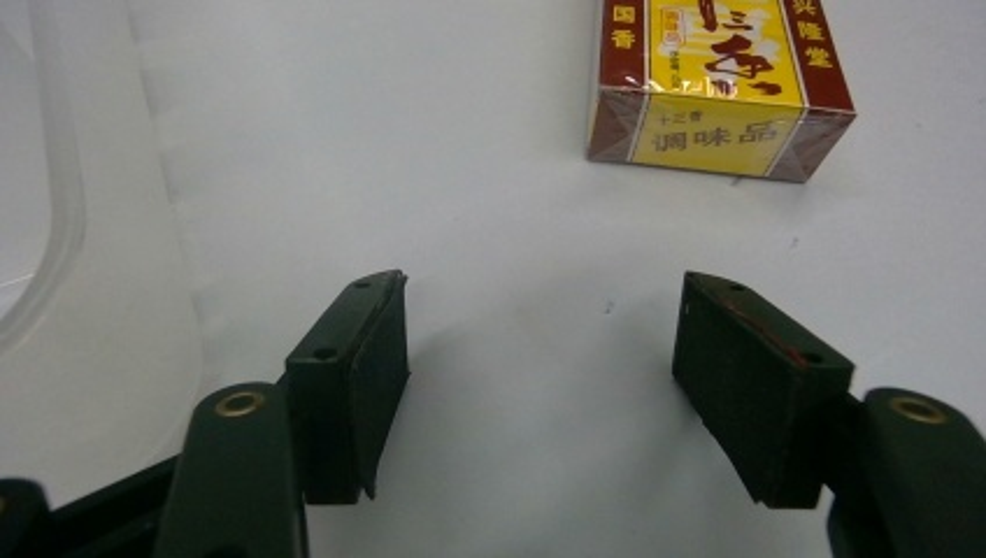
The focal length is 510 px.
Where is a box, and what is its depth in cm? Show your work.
Pixel: (724, 98)
Opposite edges: (596, 90), (847, 90)
Apparent size = 847 - 596 = 251 px
True size ≈ 5.9 cm
Depth = focal length * true size / apparent size = 510 * 5.9 / 251 = 12.0 cm
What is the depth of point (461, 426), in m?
0.102
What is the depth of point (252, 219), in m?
0.128
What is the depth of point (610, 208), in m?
0.130
